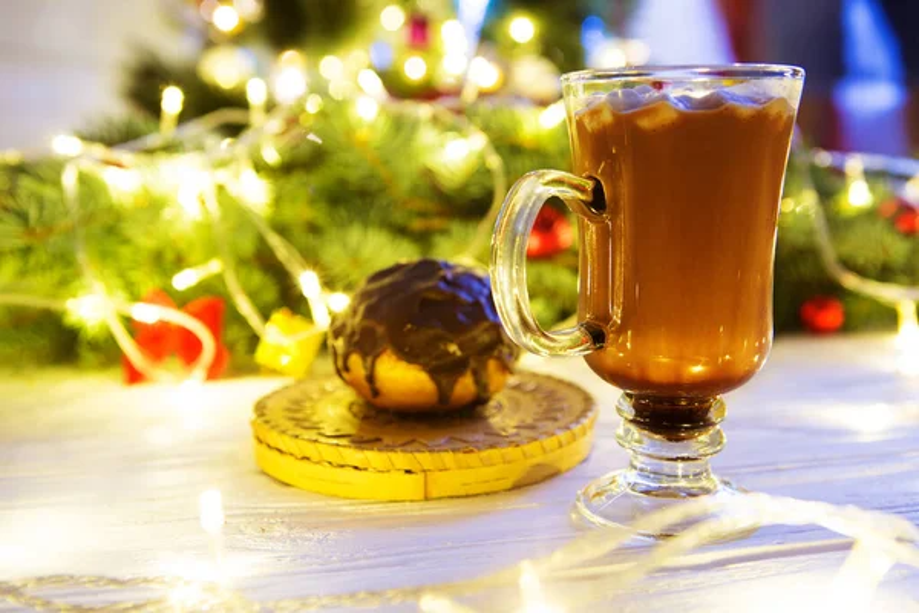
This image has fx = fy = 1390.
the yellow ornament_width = 2.8 centimetres
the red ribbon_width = 5.3 centimetres
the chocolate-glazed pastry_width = 6.8 centimetres
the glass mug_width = 9.1 centimetres
